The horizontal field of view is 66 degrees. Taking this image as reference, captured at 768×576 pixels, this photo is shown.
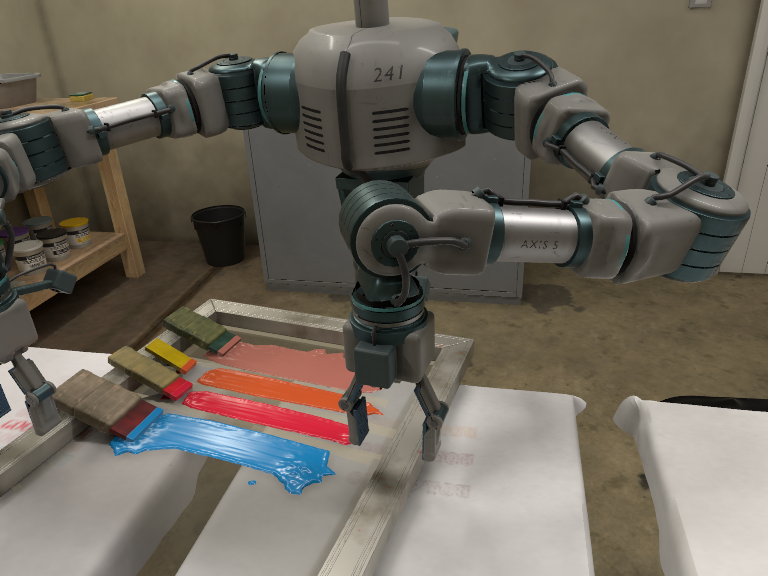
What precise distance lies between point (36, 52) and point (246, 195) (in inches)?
49.80

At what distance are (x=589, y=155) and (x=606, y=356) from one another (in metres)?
1.696

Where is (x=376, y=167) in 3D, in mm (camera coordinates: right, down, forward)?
(-11, -179, 880)

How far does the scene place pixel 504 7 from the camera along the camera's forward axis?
8.576 ft

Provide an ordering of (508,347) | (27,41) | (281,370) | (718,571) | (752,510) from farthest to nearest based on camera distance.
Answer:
(27,41)
(508,347)
(281,370)
(752,510)
(718,571)

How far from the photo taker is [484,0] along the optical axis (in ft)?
8.591

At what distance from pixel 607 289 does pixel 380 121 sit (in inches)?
84.52

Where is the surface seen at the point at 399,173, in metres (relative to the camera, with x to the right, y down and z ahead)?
(0.025, -0.183, 0.951)

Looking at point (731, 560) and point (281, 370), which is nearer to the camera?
point (731, 560)

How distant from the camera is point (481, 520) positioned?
565 mm

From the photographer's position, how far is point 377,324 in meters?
0.496

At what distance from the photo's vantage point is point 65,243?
2650 millimetres

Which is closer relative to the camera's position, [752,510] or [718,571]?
[718,571]

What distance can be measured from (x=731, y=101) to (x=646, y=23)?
20.04 inches

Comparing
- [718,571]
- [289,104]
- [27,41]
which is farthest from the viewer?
[27,41]

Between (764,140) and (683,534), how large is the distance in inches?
100.43

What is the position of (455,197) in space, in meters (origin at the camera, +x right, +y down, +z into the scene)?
(0.059, -0.075, 0.490)

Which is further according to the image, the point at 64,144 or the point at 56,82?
the point at 56,82

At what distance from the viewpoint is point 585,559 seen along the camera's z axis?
0.520 metres

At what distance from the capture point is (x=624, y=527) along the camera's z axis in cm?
150.9

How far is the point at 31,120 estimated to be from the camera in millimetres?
792

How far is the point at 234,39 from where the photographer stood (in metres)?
2.923

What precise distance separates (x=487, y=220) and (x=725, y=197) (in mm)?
246
